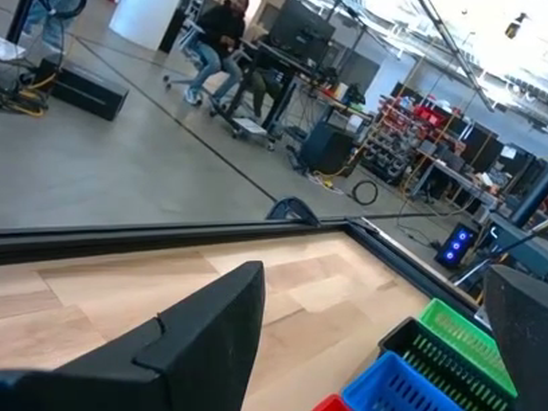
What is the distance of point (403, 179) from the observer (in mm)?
4433

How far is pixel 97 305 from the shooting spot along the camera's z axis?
0.438 meters

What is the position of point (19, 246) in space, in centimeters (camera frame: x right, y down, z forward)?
(-23.4, 3.8, 44.0)

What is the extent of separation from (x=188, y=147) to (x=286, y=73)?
1180 millimetres

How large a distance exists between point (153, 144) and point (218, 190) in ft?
1.731

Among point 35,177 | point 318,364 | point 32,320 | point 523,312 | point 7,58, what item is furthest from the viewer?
point 7,58

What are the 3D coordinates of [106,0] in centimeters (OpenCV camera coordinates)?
(-173.8, -216.3, 485.8)

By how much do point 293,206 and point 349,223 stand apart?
135mm

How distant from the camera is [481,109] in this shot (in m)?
4.459

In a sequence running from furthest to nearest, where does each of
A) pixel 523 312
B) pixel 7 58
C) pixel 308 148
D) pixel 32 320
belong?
pixel 308 148
pixel 7 58
pixel 32 320
pixel 523 312

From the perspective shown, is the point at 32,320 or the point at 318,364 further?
the point at 318,364

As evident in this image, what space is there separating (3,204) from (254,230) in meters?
1.411

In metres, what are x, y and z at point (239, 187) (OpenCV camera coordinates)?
(-0.203, -0.114, 2.801)

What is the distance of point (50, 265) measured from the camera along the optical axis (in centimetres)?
46.3

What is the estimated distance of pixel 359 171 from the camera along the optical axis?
455.4cm

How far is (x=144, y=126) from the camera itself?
9.829 feet

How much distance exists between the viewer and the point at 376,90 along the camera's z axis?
4615 mm

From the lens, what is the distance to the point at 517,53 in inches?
161.65

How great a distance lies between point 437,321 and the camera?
1.831 feet

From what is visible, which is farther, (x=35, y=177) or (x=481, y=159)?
(x=481, y=159)

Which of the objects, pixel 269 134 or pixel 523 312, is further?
pixel 269 134

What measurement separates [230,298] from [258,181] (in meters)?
2.948
